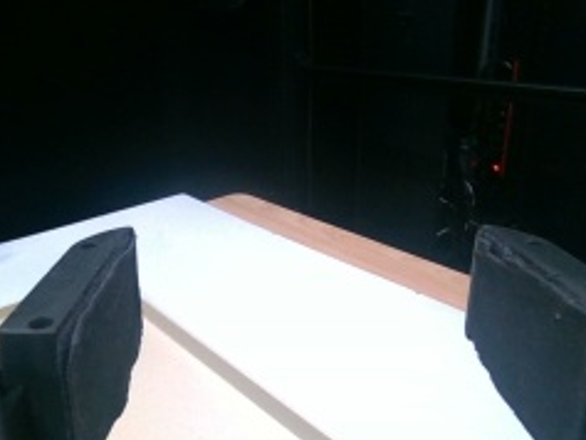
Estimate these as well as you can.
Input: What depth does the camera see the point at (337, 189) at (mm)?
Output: The depth is 1812 mm.
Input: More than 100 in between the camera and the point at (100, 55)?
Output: no
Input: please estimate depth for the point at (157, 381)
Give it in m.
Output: It's 0.379 m away.
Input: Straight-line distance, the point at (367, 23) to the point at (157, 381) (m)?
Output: Somewhere around 1.487 m.
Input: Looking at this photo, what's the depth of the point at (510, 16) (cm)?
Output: I'd say 194.8 cm.
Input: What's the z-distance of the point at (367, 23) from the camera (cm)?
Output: Looks like 164.6 cm.
